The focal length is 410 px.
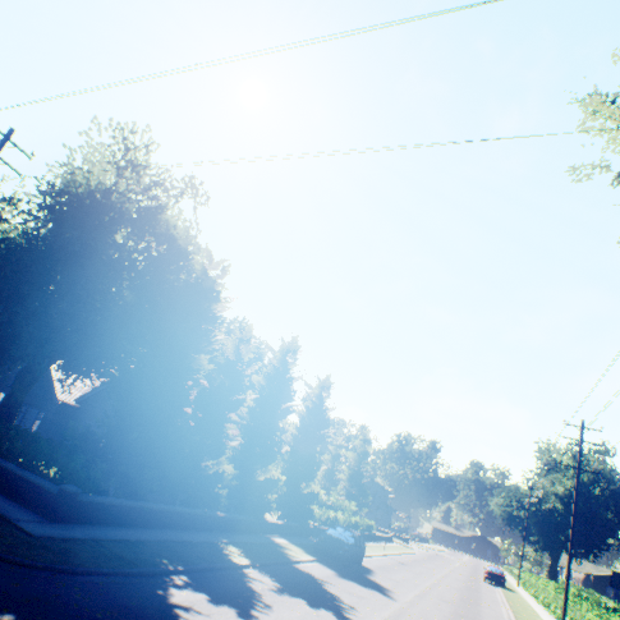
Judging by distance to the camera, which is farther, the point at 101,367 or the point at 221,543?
the point at 101,367

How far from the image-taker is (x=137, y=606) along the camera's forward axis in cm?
705

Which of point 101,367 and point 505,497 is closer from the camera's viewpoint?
point 101,367

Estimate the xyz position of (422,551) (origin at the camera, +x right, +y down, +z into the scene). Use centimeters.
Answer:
(1525, 3309, 5314)

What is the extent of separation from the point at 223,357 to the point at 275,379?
4995 mm

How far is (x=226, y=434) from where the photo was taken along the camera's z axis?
17.5 meters

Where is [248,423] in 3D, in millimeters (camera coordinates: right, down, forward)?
(-3416, 6384, 22003)

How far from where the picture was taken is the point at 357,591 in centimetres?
1479

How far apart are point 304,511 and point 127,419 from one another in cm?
1588

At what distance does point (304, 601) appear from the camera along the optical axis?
11091 mm

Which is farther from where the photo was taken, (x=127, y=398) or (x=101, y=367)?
(x=101, y=367)

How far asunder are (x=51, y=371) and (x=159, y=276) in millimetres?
13863

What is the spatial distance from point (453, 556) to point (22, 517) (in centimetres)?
7718

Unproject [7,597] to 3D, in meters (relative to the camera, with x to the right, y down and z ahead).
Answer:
(-4.70, 4.47, 5.84)

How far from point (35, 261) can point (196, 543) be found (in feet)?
41.1

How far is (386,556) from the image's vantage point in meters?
31.3

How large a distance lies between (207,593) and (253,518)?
11.2 m

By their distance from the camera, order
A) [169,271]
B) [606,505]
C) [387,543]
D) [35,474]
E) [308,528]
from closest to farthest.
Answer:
[35,474]
[169,271]
[308,528]
[387,543]
[606,505]

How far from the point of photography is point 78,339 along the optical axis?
16.2 m

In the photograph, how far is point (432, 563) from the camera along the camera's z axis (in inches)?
1577

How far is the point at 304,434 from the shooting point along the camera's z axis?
2721 cm

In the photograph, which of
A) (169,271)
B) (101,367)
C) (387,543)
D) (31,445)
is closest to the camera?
(31,445)

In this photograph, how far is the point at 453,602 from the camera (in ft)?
64.5
